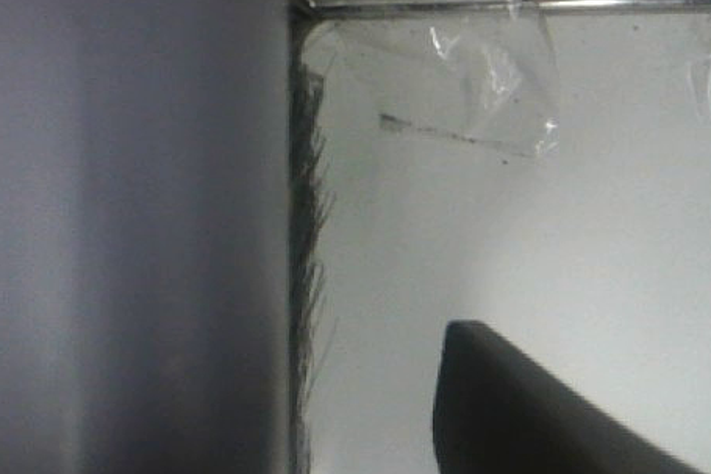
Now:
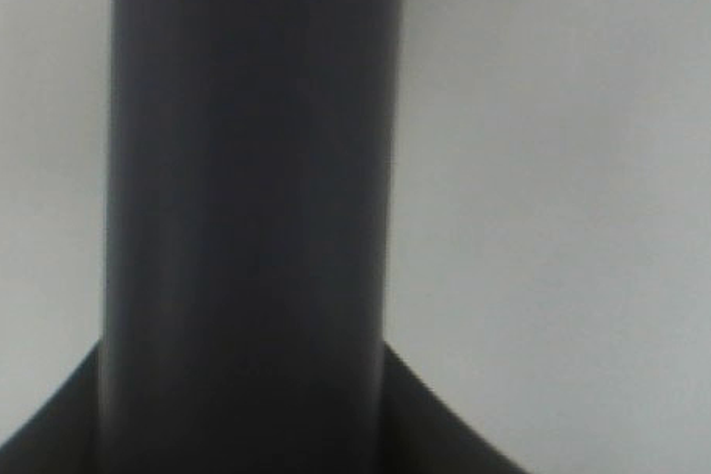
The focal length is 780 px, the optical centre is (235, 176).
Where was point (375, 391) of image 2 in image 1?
on the gripper
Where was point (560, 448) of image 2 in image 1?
out of view
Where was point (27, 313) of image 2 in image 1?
out of view
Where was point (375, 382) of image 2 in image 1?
on the gripper
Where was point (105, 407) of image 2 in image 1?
on the gripper
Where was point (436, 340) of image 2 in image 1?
out of view
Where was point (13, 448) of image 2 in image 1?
on the gripper
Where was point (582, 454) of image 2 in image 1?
out of view
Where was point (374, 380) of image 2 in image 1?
on the gripper
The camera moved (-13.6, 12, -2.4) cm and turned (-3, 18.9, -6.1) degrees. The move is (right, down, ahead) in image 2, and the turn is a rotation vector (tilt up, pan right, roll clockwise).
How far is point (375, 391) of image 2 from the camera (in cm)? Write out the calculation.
Match in image 1: it moves with the camera, so can't triangulate
Depth by eye ≈ 9.5 cm
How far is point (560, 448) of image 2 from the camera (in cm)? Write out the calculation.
Match in image 1: out of view, so can't triangulate
Depth by eye ≈ 26.3 cm
